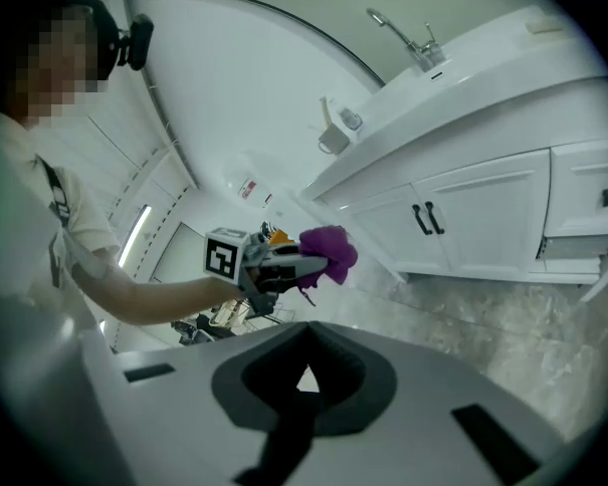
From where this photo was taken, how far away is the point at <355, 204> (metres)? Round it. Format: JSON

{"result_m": 0.47}

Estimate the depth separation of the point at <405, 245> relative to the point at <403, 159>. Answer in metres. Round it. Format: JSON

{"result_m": 0.26}

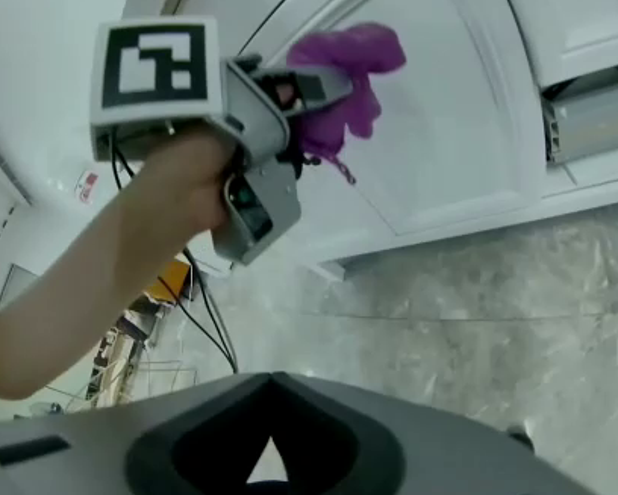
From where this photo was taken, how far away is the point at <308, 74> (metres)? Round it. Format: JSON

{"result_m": 0.14}

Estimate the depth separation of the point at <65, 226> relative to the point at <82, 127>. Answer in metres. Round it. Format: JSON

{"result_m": 1.36}

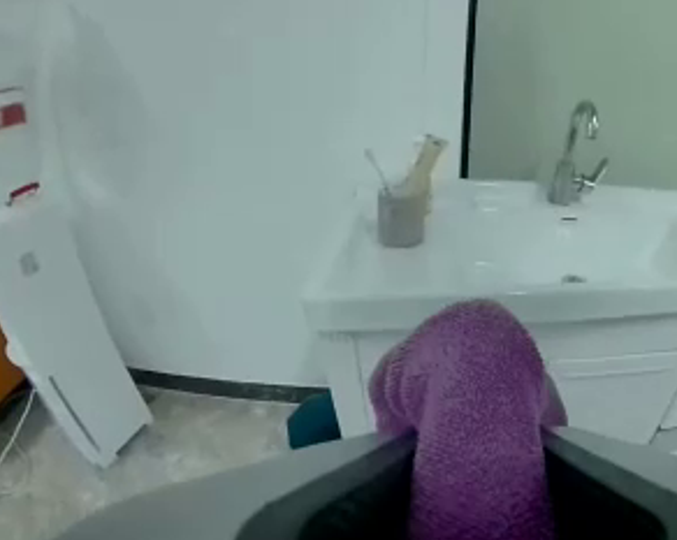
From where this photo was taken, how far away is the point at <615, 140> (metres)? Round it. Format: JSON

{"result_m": 0.77}

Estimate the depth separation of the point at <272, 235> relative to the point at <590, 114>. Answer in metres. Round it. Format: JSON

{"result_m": 0.51}

